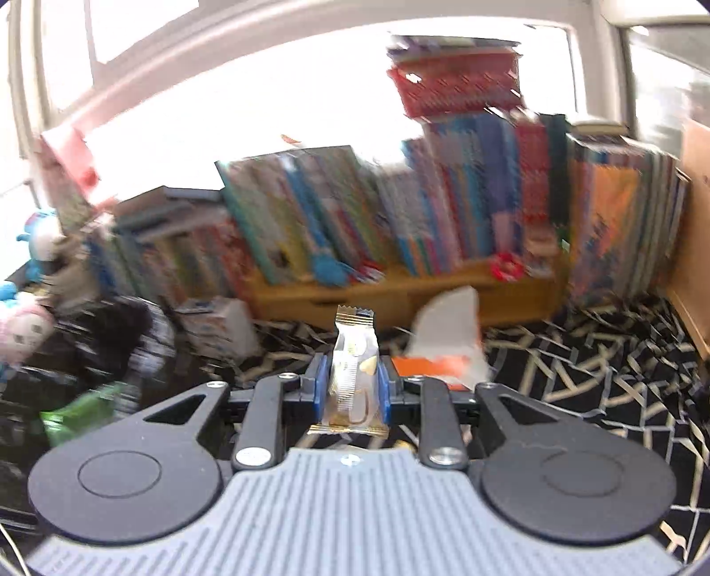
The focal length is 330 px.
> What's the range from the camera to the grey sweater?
I can't see the grey sweater here.
> Point to a snack wrapper, then give the depth in millimeters.
x=355, y=376, 121 mm
